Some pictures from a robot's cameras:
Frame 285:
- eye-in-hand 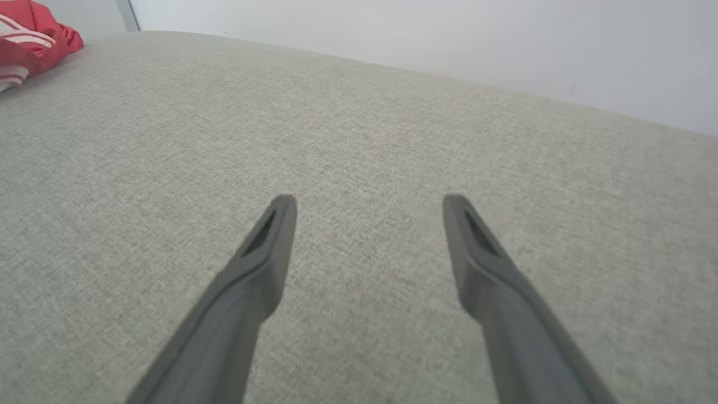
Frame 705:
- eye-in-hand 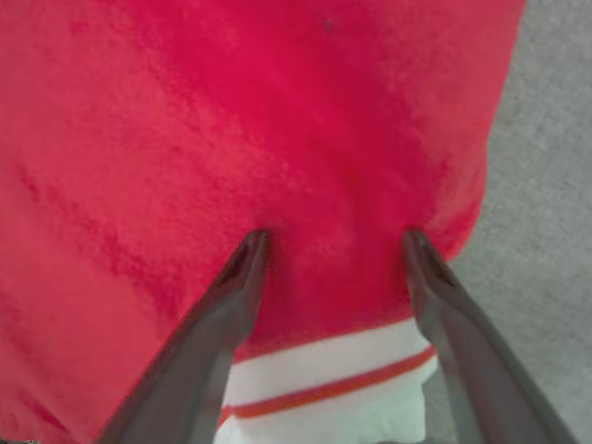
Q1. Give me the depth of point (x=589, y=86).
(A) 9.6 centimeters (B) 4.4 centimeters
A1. A

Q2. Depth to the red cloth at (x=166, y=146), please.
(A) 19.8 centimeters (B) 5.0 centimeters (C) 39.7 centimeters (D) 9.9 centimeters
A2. D

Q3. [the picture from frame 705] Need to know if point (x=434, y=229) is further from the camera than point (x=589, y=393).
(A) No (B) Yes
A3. A

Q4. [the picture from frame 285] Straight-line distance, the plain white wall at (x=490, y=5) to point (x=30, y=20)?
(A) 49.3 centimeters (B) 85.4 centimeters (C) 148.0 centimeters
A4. A

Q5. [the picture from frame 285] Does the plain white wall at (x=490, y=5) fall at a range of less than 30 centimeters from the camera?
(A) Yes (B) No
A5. B

